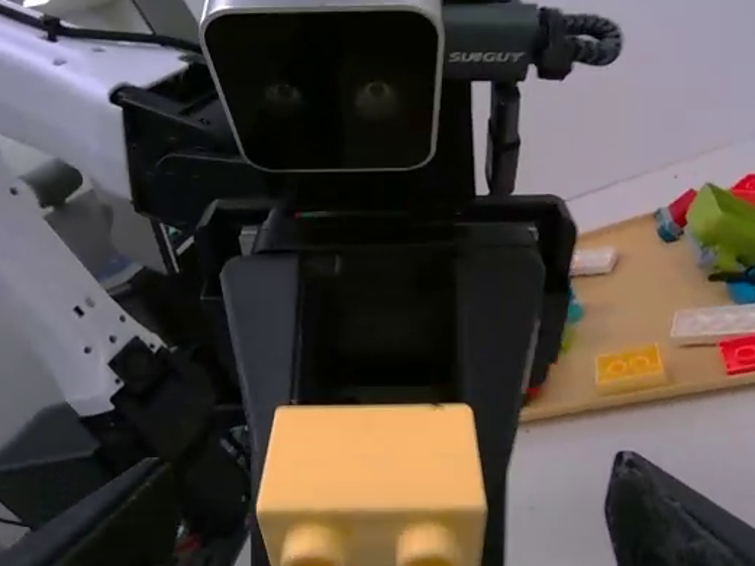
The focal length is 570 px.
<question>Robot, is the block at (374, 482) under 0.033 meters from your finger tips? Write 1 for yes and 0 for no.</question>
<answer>1</answer>
